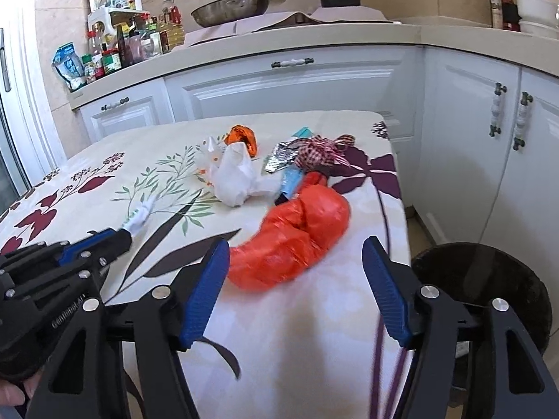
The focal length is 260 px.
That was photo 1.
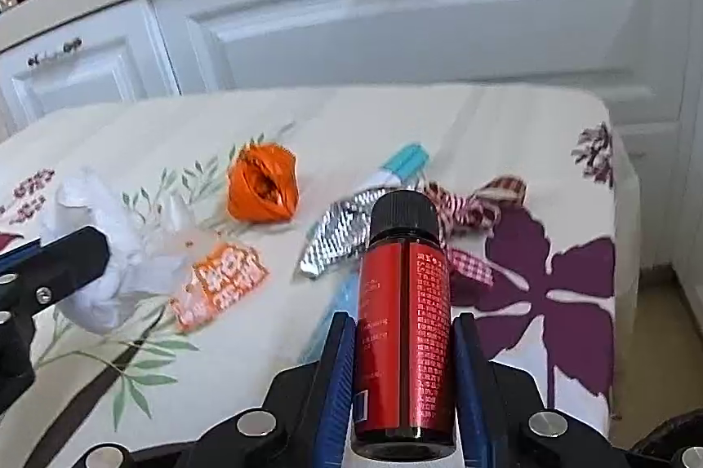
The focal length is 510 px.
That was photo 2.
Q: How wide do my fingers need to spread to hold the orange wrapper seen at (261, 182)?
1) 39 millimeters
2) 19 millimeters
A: 1)
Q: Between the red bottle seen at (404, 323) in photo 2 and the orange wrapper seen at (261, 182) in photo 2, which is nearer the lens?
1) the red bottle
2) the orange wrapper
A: 1)
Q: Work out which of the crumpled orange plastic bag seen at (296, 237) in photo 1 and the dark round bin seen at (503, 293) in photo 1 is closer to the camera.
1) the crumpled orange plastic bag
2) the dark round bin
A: 1)
